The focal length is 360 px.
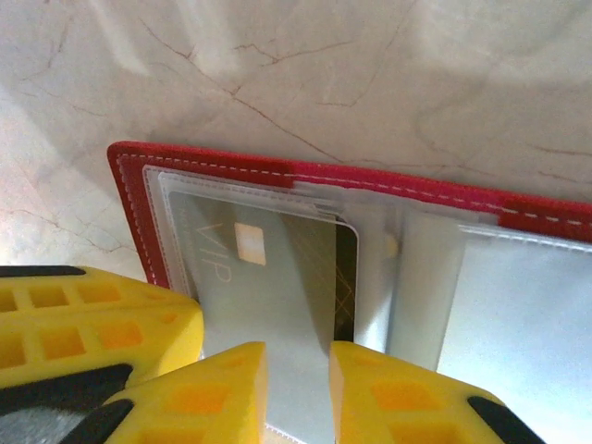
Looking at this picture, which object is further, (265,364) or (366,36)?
(265,364)

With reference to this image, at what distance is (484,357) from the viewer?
0.264ft

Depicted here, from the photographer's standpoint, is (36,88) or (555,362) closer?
(555,362)

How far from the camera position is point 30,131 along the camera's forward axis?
132 mm

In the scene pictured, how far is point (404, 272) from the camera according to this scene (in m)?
0.08

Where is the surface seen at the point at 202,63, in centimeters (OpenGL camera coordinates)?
(-2.1, 3.8, -8.6)

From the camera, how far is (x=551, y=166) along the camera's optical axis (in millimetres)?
62

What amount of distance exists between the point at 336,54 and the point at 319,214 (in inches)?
1.34

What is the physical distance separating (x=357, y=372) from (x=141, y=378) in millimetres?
46

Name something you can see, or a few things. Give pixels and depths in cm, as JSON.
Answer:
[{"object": "pale VIP card", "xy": [269, 278], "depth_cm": 10.0}]

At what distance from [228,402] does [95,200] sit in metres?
0.10

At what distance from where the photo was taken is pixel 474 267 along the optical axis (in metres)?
0.07

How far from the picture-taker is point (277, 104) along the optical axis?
8.1cm

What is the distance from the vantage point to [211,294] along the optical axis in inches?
4.46

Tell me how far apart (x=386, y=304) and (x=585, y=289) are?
3.8cm

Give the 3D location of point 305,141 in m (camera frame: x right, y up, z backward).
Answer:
(0.003, 0.019, -0.082)

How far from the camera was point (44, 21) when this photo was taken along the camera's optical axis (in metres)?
0.10

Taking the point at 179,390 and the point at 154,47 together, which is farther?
the point at 154,47
